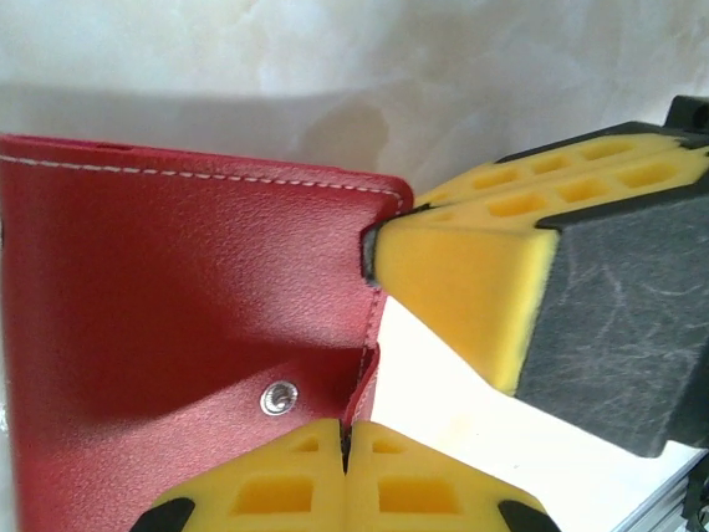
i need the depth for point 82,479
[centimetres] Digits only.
9.8

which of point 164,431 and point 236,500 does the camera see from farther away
point 164,431

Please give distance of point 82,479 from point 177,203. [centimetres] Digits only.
6.1

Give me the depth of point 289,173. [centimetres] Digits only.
9.6

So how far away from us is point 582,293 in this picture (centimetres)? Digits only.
8.4

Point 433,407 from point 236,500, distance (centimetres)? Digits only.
12.0

